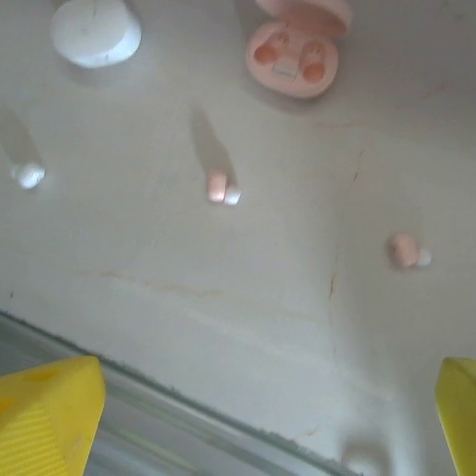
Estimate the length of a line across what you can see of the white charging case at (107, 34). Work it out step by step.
Actual span ≈ 6.0 cm
Edge pixels: (51, 34), (141, 34)
Apparent span = 141 - 51 = 90 px
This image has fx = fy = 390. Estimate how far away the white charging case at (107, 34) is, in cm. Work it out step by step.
Depth = focal length × actual span / apparent span = 390 × 6.0 / 90 = 26.0 cm
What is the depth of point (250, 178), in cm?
27.1
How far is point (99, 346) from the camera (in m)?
0.303
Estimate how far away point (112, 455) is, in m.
0.307
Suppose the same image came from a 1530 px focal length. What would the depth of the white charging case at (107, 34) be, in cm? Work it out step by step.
Depth = focal length × actual span / apparent span = 1530 × 6.0 / 90 = 102.0 cm
